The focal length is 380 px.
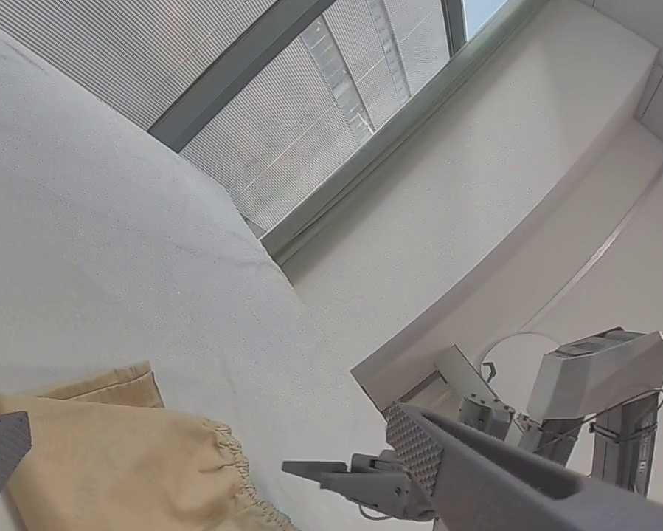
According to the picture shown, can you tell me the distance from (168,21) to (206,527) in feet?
4.549

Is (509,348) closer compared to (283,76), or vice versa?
(283,76)

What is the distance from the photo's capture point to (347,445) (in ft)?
2.528

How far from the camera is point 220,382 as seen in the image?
0.504m

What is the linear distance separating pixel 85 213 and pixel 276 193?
159.1 cm

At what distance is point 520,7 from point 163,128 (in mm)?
2251

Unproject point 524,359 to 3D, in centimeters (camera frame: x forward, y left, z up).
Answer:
(260.9, -132.9, -63.2)

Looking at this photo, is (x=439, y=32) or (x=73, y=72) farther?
(x=439, y=32)

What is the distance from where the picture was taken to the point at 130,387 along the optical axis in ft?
1.066

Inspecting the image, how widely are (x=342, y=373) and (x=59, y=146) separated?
0.969m

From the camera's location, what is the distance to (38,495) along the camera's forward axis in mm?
168

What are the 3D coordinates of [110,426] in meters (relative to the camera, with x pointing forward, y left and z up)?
(0.253, 0.162, -0.131)

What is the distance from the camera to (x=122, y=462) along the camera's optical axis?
0.797ft

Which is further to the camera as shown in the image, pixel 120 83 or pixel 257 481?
pixel 120 83

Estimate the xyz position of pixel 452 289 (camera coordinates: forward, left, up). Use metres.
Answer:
(2.188, -0.670, -0.133)

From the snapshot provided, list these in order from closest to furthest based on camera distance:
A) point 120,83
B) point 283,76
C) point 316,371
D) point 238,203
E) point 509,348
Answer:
point 316,371
point 120,83
point 283,76
point 238,203
point 509,348

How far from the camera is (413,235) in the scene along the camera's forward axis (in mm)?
2165

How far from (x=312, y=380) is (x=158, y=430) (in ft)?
1.913

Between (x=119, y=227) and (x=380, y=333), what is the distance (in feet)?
5.765

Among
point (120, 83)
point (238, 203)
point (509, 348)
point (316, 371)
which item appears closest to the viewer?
point (316, 371)

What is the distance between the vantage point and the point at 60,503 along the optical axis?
0.590ft

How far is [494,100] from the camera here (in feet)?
7.073

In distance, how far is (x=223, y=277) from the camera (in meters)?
0.825
